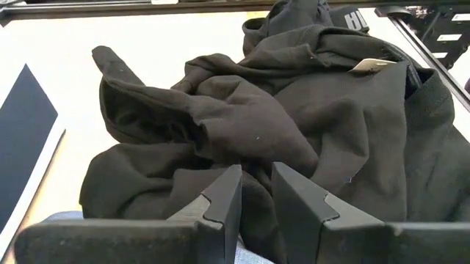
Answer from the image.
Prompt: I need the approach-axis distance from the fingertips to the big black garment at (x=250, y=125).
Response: roughly 3.3 centimeters

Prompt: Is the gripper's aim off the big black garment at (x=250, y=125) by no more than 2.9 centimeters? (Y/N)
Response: Y

